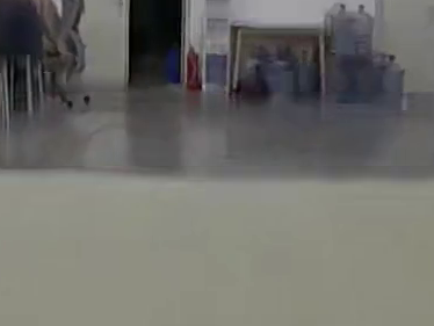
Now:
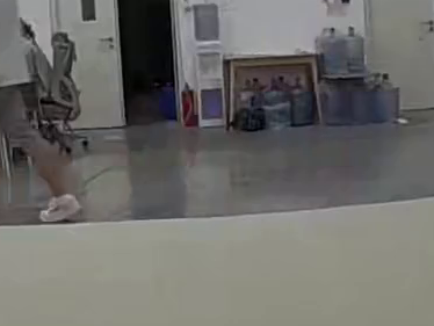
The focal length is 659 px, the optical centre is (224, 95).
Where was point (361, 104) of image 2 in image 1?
[365, 84]
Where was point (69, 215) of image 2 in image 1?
[66, 169]
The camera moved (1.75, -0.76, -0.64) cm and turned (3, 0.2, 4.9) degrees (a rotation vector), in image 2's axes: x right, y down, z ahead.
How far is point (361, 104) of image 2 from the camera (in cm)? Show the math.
Match in image 1: (365, 84)
Lens distortion: small
Without the rotation = (365, 84) rotated by (-3, -0.2, -4.9) degrees = (363, 107)
Parallax in y = 107 − 104 = 3 px, too small to triangulate
Depth by eye ≈ 668.6 cm
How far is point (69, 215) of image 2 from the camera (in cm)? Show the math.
Match in image 1: (66, 169)
Lens distortion: too large to triangulate
Depth by eye ≈ 373.7 cm
